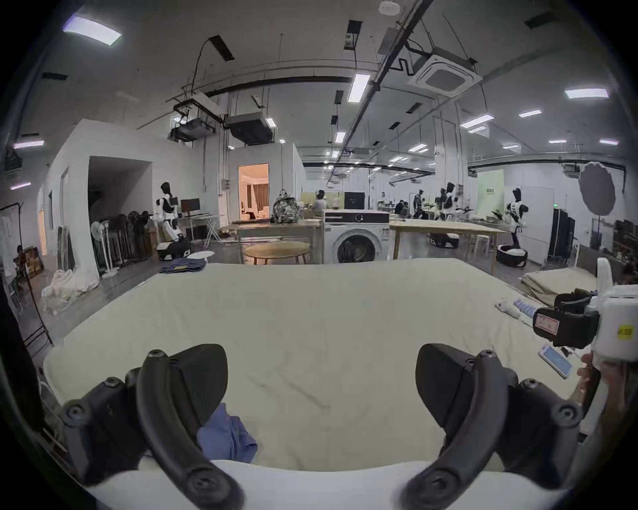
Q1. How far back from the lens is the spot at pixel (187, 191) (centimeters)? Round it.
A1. 483 centimeters

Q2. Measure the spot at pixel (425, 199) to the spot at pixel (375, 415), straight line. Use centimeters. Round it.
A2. 748 centimeters

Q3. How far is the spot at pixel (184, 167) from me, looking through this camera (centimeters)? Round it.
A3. 454 centimeters

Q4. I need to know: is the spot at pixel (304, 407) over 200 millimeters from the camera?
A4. Yes

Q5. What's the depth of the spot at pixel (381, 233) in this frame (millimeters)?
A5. 1635 millimeters

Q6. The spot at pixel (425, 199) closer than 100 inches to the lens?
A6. No

